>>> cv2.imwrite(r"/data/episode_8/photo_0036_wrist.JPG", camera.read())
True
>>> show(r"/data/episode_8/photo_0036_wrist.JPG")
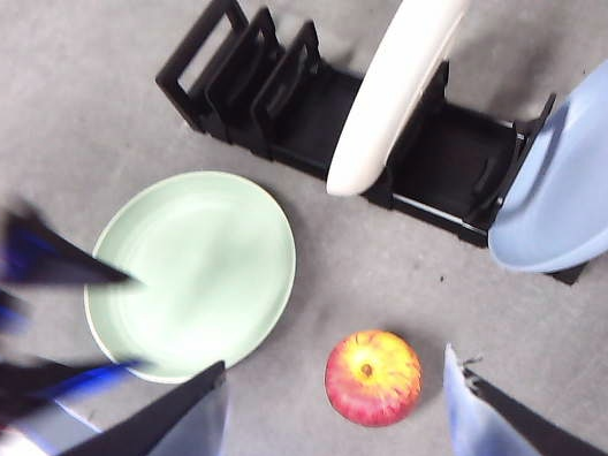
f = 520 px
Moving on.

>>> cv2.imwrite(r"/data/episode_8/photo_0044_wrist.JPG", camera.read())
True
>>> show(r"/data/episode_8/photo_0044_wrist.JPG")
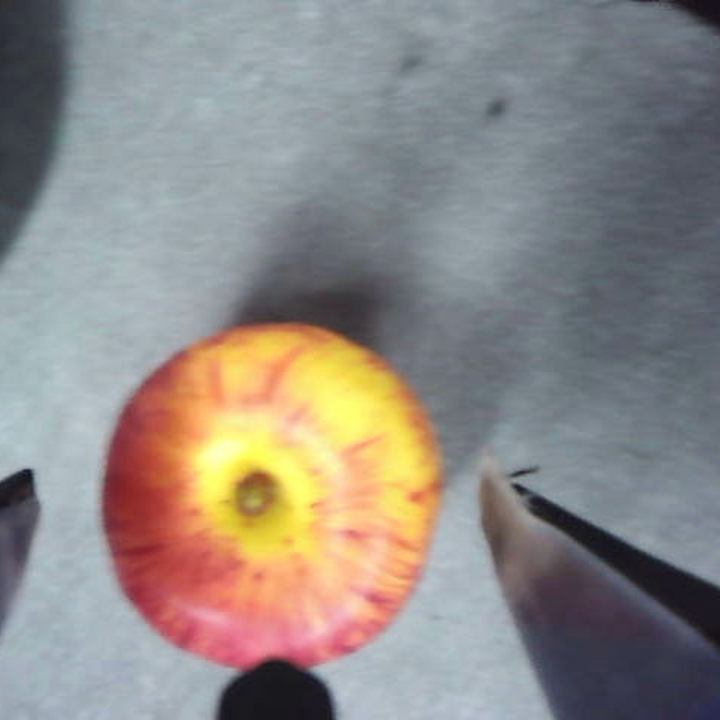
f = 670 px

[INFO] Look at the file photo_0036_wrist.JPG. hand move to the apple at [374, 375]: Right 25 millimeters, down 127 millimeters, forward 200 millimeters.
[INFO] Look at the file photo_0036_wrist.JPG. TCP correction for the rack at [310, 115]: Left 29 millimeters, up 33 millimeters.
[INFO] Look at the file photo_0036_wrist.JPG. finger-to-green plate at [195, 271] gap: 378 millimeters.
